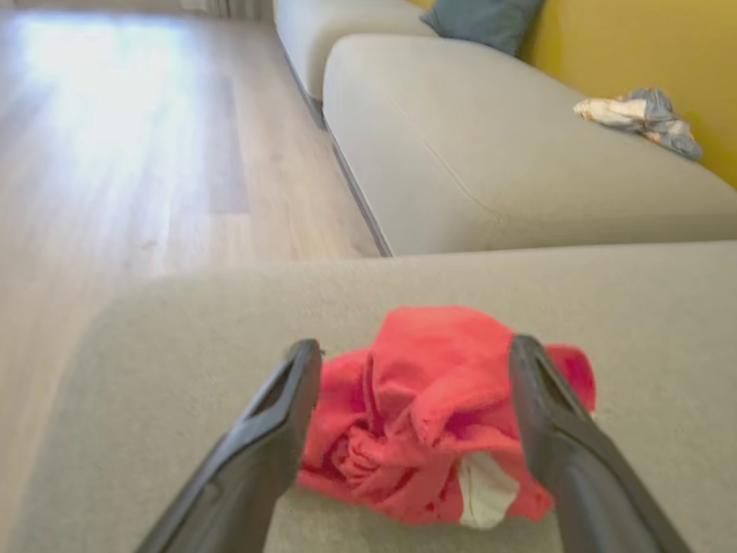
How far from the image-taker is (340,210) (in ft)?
4.152

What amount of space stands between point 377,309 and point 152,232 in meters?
0.884

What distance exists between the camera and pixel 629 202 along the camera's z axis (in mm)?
675

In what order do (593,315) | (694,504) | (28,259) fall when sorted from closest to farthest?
(694,504) → (593,315) → (28,259)

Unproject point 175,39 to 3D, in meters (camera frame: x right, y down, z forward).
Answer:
(-1.012, -1.254, 2.533)

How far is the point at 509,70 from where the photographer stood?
3.825 ft

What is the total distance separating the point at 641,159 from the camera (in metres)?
0.772

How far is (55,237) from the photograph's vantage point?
1.079 m

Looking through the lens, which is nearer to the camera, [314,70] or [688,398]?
[688,398]

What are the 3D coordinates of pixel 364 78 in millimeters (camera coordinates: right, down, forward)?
(-8, -476, 1127)

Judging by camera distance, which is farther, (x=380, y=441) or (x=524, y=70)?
(x=524, y=70)

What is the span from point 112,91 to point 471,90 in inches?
58.53

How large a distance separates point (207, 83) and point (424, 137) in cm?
150.6

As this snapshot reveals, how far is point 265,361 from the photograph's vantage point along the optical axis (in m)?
0.350

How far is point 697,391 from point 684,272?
0.192m

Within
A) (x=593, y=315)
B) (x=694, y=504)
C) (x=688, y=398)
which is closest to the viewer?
(x=694, y=504)

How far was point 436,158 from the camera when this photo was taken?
772 millimetres

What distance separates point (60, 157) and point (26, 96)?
0.571 metres

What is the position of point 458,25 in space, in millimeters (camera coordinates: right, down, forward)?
(290, -813, 1482)

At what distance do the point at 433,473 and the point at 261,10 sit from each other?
361.4 cm

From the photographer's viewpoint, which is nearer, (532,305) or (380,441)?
(380,441)

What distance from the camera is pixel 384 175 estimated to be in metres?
0.967

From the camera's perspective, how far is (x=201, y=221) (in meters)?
1.175
